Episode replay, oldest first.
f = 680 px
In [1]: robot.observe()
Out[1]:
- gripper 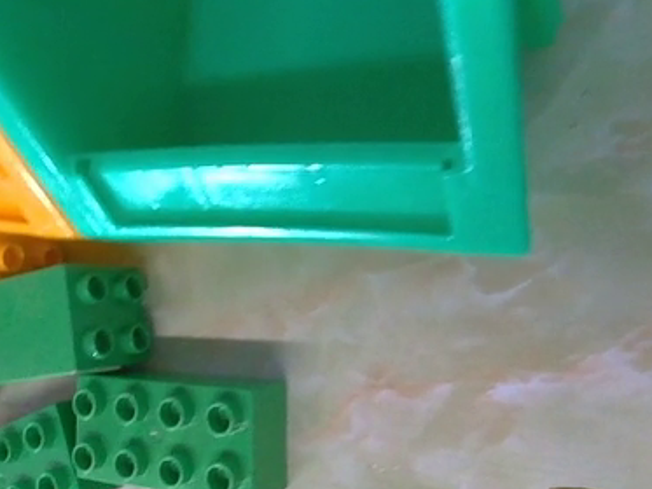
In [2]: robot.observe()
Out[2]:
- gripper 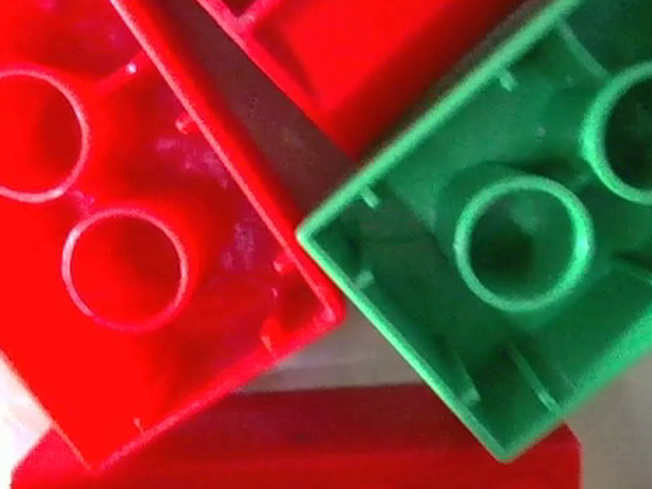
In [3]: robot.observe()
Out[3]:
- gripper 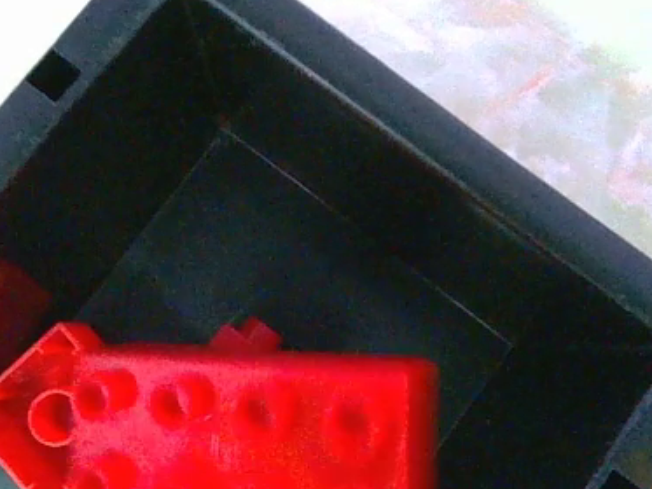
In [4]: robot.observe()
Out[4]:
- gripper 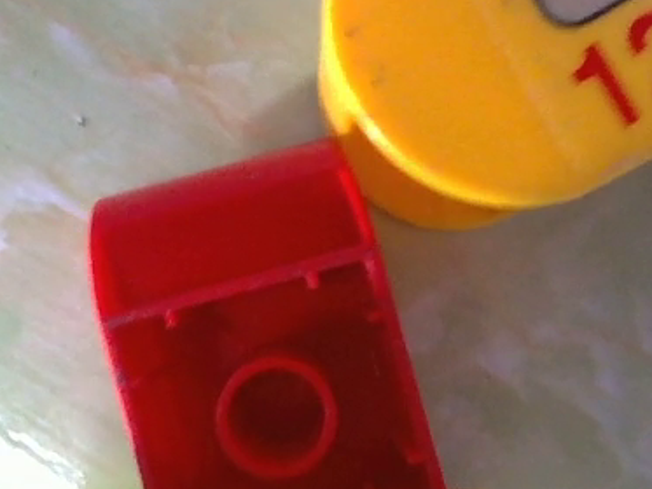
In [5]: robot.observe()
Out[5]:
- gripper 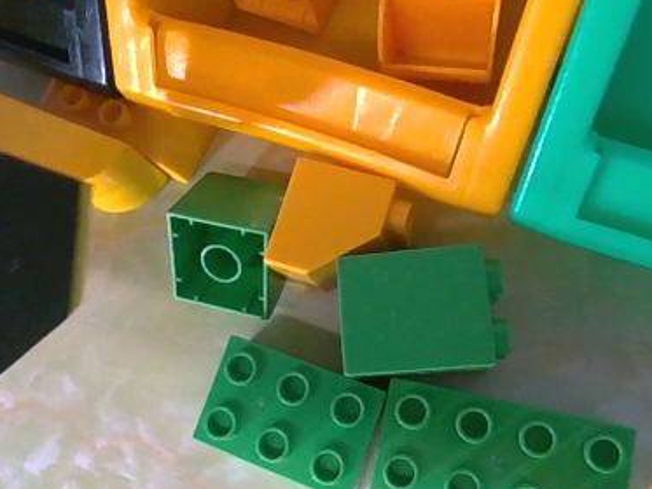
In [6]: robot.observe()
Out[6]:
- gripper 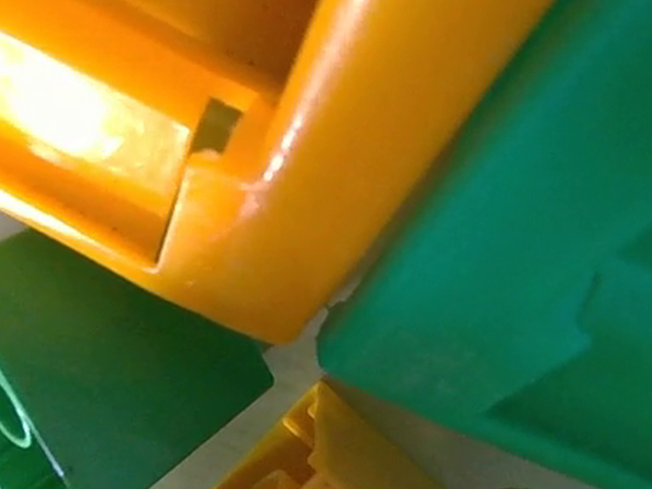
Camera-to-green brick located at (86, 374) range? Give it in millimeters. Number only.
75

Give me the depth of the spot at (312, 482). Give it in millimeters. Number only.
67

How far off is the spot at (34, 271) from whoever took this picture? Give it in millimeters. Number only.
77

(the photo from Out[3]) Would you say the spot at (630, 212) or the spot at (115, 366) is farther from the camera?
spot at (630, 212)

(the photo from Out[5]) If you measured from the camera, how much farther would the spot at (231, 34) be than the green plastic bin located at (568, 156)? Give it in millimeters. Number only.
27

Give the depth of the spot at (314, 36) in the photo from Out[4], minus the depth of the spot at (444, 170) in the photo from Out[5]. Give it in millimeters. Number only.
-80

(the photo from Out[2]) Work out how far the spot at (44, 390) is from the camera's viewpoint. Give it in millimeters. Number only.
69

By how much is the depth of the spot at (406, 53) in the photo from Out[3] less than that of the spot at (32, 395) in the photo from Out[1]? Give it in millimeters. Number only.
44

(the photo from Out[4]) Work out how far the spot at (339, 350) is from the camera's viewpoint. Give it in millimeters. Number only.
77

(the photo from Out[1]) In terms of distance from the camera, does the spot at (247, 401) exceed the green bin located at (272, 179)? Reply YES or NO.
YES.

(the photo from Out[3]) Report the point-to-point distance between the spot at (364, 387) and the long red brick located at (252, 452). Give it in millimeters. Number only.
26

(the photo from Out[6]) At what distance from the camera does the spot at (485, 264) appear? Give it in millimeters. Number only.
49

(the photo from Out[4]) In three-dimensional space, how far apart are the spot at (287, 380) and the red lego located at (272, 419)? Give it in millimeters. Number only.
5

